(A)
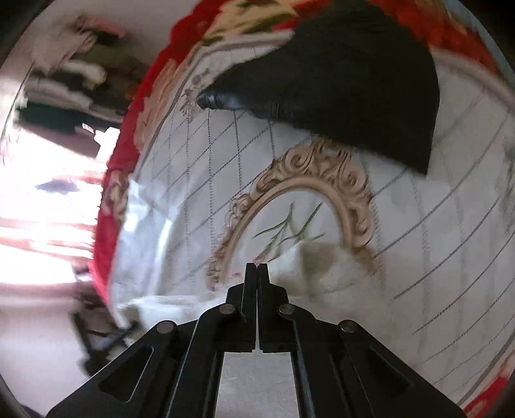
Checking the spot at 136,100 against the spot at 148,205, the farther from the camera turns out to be the spot at 136,100.
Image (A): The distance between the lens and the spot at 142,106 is twenty-three inches.
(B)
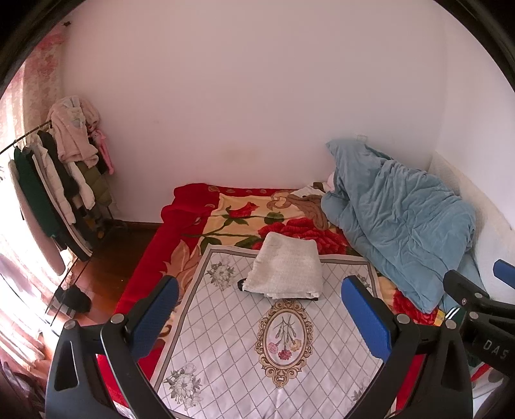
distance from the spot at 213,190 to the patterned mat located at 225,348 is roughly forty-two inches
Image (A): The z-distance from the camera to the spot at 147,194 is nineteen inches.
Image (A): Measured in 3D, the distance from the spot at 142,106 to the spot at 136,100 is four inches.
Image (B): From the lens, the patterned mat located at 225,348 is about twenty-three inches away.
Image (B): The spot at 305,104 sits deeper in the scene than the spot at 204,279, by eight inches.
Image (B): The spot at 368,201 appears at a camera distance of thirty-six inches.
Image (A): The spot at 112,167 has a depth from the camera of twenty-six inches.
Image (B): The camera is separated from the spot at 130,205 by sixty-five inches.
